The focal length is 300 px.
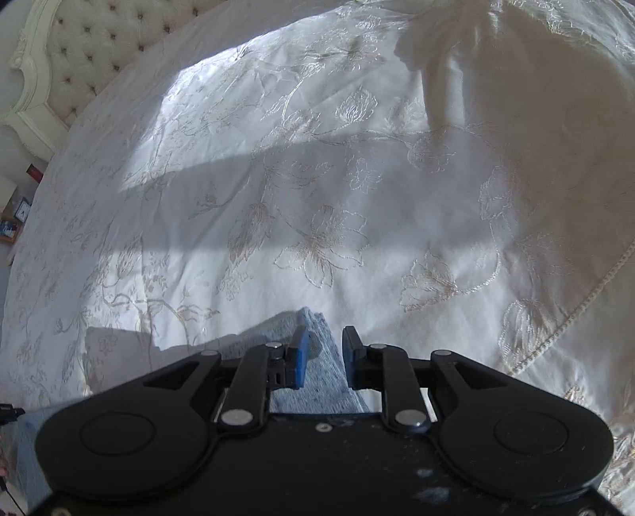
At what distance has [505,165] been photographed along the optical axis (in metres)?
0.21

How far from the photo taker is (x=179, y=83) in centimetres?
66.1

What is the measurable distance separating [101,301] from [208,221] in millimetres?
191

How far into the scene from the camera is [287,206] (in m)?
0.27

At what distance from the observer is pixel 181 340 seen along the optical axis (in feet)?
0.80

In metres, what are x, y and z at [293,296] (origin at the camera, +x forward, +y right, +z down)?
(0.233, -0.026, 0.027)

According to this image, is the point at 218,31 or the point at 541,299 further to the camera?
the point at 218,31

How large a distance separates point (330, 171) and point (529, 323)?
21.7cm

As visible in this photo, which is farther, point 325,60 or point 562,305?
point 325,60

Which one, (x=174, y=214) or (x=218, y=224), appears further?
(x=174, y=214)

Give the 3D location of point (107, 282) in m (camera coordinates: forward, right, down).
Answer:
(0.315, -0.290, 0.027)

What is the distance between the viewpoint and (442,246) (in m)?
0.21

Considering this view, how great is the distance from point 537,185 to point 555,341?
12.6 cm

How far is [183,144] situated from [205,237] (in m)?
0.23

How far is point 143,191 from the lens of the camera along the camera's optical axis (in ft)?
1.25

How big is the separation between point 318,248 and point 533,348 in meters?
0.18

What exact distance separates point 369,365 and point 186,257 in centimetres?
24.9

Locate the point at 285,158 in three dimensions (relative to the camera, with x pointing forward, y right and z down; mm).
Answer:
(302, -44, -111)

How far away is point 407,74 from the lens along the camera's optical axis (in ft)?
0.97

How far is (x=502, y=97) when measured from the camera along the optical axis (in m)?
0.22

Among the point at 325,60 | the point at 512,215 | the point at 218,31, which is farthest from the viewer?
the point at 218,31

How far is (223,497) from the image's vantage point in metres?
0.04

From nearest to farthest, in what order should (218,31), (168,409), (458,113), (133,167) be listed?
1. (168,409)
2. (458,113)
3. (133,167)
4. (218,31)
